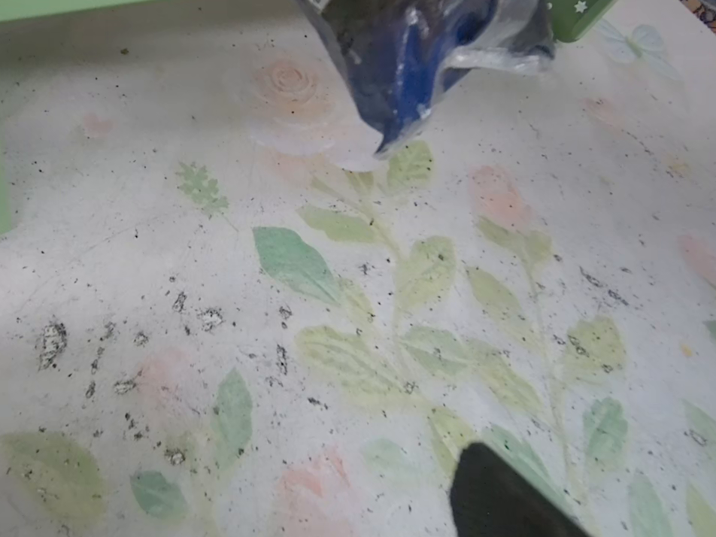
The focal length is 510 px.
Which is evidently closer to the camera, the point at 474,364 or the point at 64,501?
the point at 64,501

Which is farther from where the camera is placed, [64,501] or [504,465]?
[64,501]

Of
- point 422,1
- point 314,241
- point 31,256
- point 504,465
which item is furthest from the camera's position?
point 314,241

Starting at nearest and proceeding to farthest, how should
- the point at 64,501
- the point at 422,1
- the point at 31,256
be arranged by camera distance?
the point at 422,1
the point at 64,501
the point at 31,256

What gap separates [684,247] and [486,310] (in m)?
0.19

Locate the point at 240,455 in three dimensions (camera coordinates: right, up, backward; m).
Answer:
(-0.049, -0.070, -0.212)

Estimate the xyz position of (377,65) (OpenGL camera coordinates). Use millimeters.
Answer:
(4, 49, -132)

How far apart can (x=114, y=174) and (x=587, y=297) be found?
0.28 metres

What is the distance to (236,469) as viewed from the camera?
20.9cm

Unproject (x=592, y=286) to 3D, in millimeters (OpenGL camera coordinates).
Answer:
(132, -6, -360)

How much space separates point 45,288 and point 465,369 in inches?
8.12

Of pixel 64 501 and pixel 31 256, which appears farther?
pixel 31 256

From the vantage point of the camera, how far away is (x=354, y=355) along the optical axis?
26.0 cm

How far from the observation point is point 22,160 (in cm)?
21.2

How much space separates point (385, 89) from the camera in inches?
5.26

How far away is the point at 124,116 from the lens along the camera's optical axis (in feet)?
0.83

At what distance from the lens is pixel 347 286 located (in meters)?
0.28

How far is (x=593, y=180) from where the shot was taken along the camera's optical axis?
41.7cm

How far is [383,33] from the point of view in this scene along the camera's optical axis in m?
0.13

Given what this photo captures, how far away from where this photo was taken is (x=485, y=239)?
0.34 metres

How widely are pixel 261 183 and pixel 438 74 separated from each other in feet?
0.52

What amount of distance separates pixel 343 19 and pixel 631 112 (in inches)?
17.04

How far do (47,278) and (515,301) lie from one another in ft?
0.82
